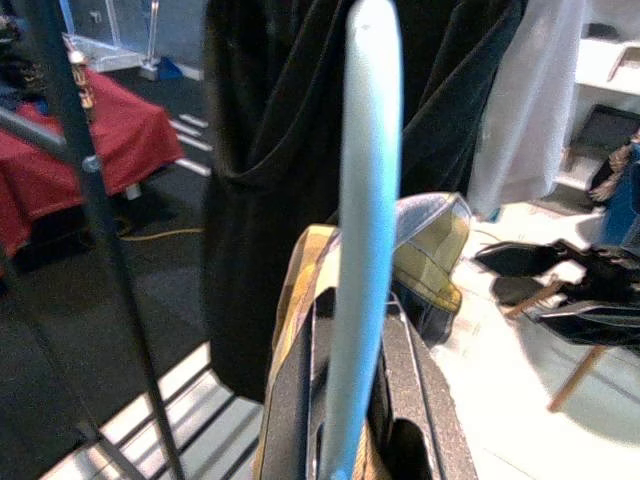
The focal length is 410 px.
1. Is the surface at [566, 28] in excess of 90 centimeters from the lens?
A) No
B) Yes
A
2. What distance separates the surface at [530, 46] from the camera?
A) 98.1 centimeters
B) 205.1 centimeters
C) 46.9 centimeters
C
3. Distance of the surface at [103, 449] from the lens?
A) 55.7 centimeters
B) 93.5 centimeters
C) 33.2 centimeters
B
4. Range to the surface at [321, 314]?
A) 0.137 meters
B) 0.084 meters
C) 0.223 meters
B
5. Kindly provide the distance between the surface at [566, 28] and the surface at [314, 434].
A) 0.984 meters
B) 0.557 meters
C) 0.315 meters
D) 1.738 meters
B
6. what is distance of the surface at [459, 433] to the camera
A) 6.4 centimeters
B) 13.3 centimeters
A
